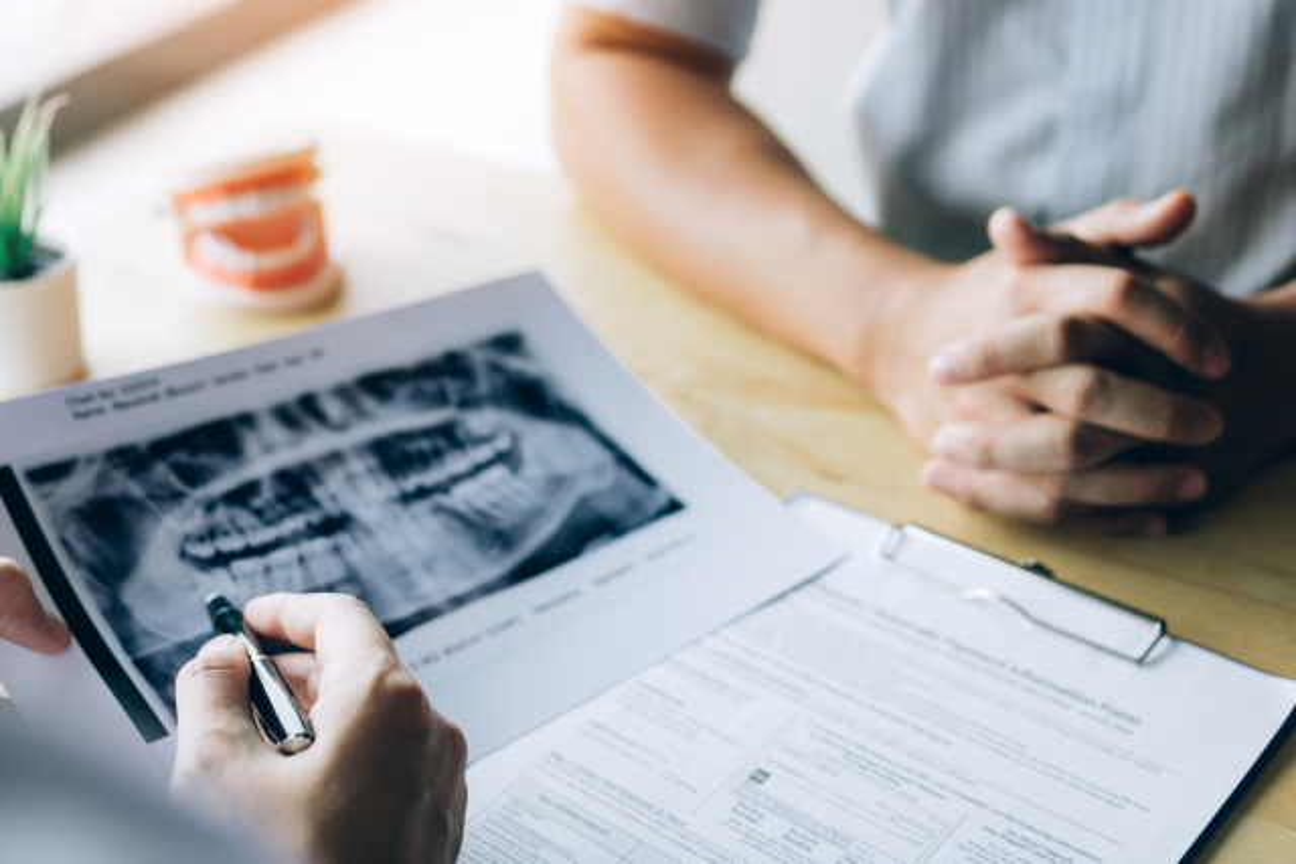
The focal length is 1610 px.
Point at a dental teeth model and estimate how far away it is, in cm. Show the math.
Pixel: (258, 233)
Edge pixels: (211, 168), (310, 306)
Size in pixels = sqrt((310 - 211)^2 + (306 - 168)^2) = 170 px
True size: about 7.6 cm
Depth = focal length * true size / size in pixels = 1610 * 7.6 / 170 = 72.0 cm
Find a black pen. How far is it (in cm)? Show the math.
Pixel: (264, 682)
Edge pixels: (213, 591), (300, 751)
Size in pixels = sqrt((300 - 213)^2 + (751 - 591)^2) = 182 px
True size: about 5.1 cm
Depth = focal length * true size / size in pixels = 1610 * 5.1 / 182 = 45.1 cm
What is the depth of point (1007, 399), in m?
0.624
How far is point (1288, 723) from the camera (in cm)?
51.2
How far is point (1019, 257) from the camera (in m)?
0.634
